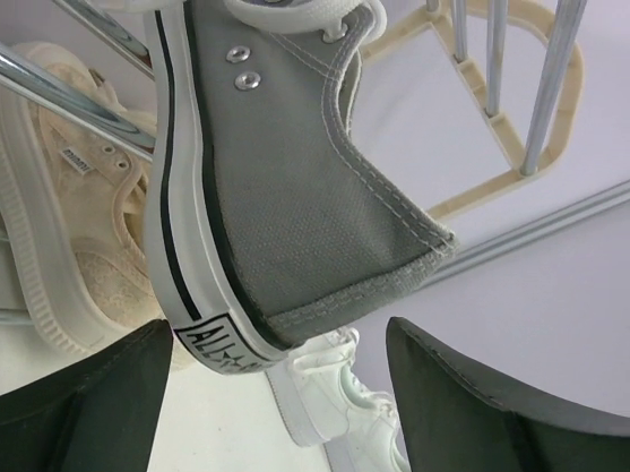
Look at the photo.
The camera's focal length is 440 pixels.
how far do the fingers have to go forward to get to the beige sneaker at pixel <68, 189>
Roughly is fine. 14 centimetres
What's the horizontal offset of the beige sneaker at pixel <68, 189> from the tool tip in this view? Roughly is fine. Left 13 centimetres
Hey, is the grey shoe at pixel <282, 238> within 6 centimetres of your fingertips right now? Yes
